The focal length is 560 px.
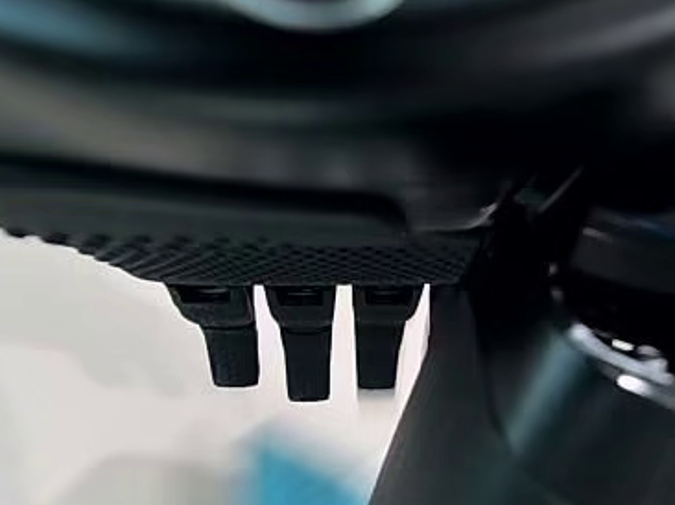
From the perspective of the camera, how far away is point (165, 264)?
8.7 cm

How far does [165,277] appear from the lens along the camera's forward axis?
3.63 inches

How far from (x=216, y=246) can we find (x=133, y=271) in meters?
0.02

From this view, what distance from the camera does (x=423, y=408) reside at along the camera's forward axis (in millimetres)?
78

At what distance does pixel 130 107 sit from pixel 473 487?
0.06 metres

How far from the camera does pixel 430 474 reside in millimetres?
73

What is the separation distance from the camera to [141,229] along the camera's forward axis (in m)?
0.07

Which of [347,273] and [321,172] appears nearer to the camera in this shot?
[321,172]

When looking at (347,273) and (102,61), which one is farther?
(347,273)

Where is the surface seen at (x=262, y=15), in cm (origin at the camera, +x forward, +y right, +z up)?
(4.8, -0.6, 1.8)

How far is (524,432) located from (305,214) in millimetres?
36

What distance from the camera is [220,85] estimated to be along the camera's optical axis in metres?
0.05

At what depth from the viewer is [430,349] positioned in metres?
0.08

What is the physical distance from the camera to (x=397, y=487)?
8.0cm

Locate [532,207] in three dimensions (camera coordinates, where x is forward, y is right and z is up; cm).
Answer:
(6.8, 2.4, 0.5)

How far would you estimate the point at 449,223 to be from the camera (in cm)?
7.0

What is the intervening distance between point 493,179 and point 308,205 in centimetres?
2.1

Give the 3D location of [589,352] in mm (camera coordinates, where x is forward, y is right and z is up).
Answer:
(58, 27, -11)

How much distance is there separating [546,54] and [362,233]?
29 mm
